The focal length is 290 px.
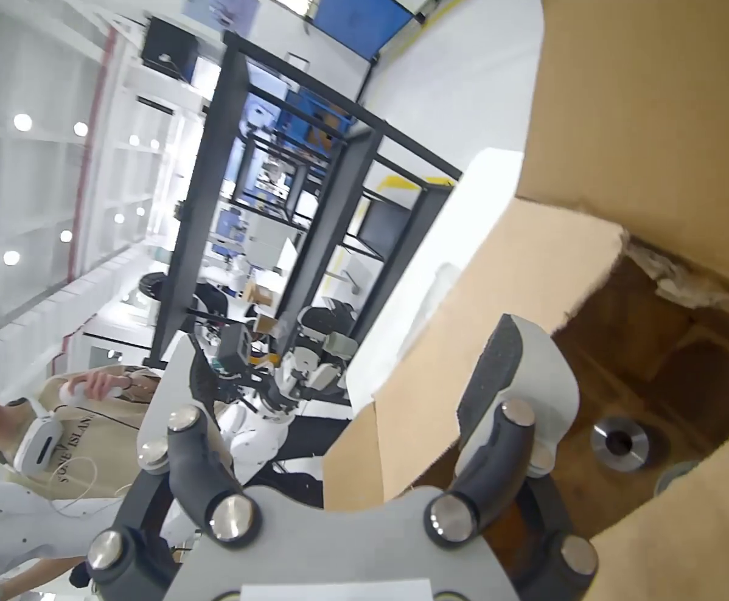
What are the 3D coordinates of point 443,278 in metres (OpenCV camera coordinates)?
(0.144, -0.033, 0.547)

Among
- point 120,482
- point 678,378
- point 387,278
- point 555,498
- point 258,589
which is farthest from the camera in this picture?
point 387,278

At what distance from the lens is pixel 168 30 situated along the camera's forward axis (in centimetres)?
269.8

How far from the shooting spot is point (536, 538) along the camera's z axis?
71mm

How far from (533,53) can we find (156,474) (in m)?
2.016

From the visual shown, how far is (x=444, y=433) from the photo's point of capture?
0.694 ft

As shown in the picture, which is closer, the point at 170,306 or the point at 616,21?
the point at 616,21

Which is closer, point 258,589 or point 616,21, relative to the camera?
point 258,589

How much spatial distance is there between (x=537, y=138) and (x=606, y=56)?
0.060 meters

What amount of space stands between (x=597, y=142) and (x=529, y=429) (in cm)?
16.5

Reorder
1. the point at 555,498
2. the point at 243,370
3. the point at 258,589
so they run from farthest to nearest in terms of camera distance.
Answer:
the point at 243,370, the point at 555,498, the point at 258,589

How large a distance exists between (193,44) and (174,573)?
4.198m

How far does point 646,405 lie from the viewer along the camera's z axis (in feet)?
0.772

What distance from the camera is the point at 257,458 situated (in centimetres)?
46.4

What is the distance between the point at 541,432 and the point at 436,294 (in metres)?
0.484

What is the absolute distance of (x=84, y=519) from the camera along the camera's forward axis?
1.317 ft

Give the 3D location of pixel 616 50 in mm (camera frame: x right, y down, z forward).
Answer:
(121, -120, 129)

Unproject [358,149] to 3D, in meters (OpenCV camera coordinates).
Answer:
(-0.018, -0.387, 0.767)

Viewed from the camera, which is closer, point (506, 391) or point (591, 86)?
point (506, 391)

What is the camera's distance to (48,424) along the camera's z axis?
614mm

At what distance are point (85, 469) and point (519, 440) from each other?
95.2cm

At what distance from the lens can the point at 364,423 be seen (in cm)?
32.0

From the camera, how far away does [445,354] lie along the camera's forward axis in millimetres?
241
